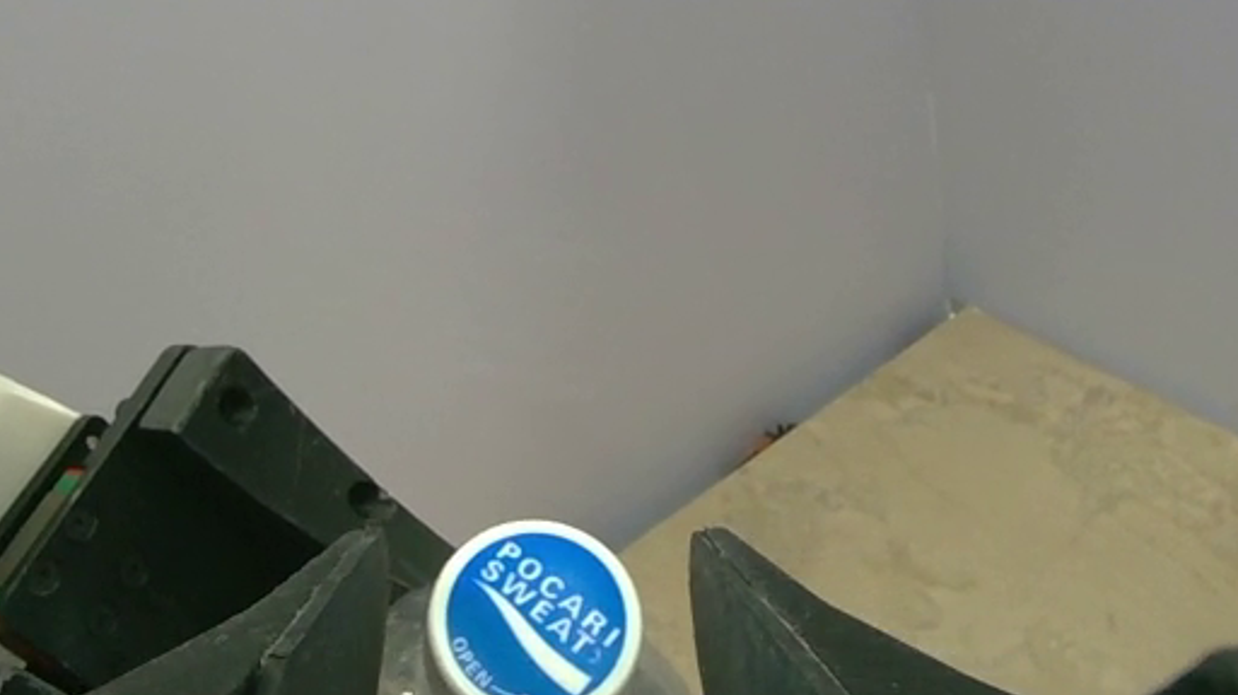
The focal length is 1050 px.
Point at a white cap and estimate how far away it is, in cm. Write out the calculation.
Position in the image: (532, 626)
Edges: (428, 651), (638, 651)
Span in pixels = 638 - 428 = 210 px
Actual span ≈ 2.8 cm
Depth = focal length * actual span / span in pixels = 1050 * 2.8 / 210 = 14.0 cm
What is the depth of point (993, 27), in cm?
76.2
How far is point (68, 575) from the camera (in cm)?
18.2
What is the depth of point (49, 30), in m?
0.528
